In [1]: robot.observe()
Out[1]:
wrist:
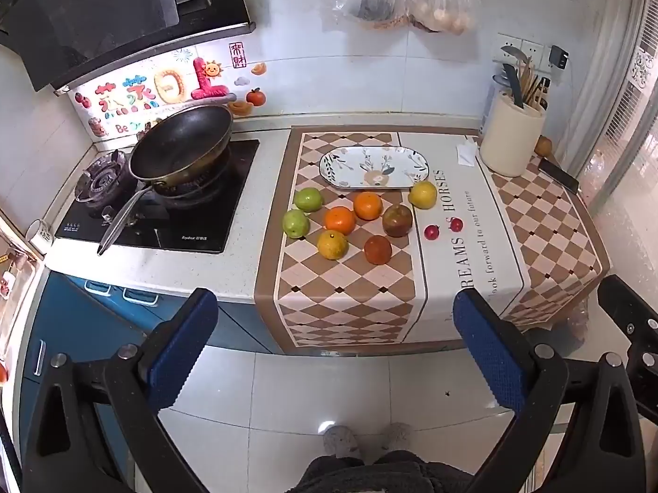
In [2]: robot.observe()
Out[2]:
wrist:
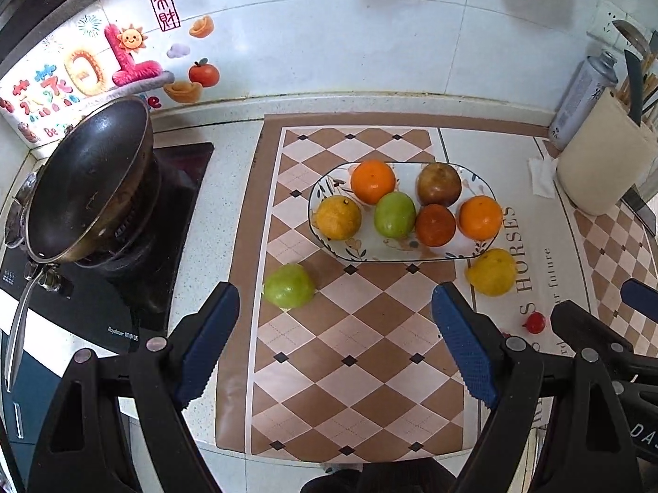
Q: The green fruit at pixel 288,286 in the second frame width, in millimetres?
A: 58 mm
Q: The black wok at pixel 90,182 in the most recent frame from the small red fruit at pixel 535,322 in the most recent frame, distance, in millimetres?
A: 758 mm
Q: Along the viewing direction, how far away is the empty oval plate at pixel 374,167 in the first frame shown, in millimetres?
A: 739 mm
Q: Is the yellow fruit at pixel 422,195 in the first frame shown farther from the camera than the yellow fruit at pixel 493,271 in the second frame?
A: yes
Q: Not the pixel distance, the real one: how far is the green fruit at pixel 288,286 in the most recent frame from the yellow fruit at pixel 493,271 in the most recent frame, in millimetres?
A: 245 mm
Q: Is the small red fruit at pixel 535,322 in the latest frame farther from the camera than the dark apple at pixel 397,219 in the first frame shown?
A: no
